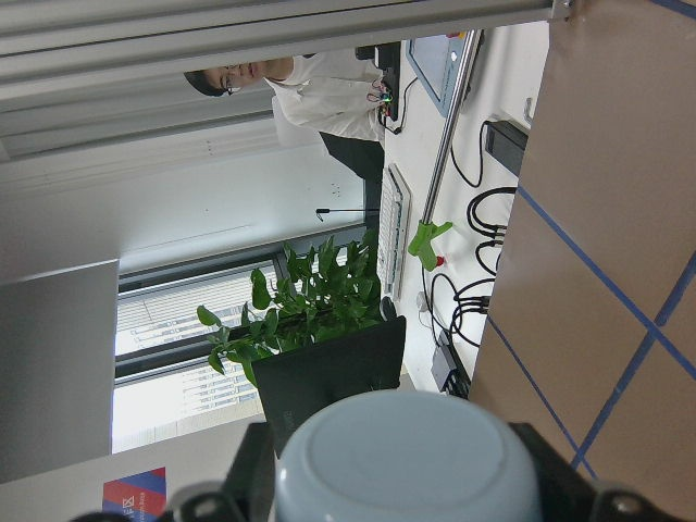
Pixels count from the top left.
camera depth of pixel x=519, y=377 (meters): 0.73
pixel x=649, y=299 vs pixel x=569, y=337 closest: pixel x=649, y=299
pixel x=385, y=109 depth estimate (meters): 1.20
